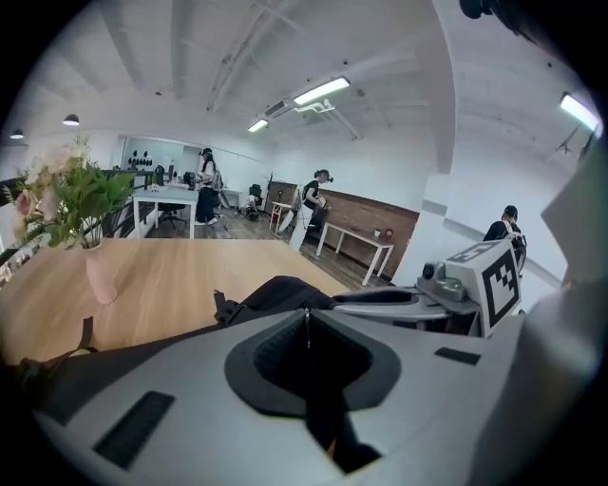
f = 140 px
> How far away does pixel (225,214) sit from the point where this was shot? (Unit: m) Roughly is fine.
4.21 metres.
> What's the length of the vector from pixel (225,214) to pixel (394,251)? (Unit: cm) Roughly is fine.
467 centimetres.
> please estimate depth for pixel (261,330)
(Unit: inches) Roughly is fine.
3 inches.
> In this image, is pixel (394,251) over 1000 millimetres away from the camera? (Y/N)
Y.
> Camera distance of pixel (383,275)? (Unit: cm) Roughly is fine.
258 centimetres.
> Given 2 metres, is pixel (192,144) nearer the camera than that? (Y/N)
N.
